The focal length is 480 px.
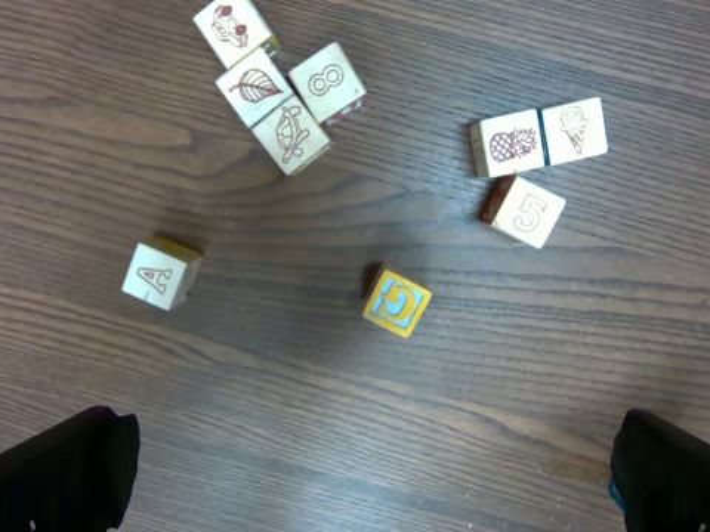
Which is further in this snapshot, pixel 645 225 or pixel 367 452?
pixel 367 452

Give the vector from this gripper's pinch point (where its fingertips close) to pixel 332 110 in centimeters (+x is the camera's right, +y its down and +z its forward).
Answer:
(-1.1, -11.5, 15.4)

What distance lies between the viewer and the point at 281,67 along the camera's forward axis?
0.28m

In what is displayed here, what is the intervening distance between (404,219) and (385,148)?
4.3 centimetres

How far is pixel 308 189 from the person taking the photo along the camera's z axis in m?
0.29

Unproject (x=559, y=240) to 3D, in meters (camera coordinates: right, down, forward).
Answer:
(0.123, -0.015, 0.287)

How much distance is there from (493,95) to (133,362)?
275mm

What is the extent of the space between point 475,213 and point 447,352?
0.288ft

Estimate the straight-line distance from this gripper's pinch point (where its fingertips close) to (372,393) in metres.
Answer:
0.22

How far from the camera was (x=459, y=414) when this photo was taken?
12.11 inches

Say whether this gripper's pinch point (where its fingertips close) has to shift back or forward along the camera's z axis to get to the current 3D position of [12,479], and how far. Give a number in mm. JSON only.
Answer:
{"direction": "back", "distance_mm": 29}

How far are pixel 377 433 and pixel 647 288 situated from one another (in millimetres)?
190

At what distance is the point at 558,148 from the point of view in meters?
0.25

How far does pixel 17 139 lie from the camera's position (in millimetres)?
287

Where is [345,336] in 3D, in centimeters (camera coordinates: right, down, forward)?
(-0.6, 4.4, 30.1)

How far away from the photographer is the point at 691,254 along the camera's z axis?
0.938 ft

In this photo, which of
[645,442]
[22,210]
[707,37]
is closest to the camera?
[645,442]

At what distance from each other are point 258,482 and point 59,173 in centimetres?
23.3

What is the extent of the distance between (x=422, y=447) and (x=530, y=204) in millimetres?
169

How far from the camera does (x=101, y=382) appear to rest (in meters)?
0.31

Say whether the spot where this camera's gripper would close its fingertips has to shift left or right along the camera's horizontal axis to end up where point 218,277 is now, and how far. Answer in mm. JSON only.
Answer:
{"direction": "left", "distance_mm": 84}

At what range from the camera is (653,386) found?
0.30m

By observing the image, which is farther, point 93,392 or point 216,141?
point 93,392

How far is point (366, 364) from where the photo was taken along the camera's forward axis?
304 millimetres

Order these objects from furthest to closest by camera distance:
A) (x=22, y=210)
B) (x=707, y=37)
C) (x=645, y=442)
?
(x=22, y=210) → (x=707, y=37) → (x=645, y=442)

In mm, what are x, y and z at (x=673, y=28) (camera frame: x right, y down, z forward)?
(178, -133, 265)
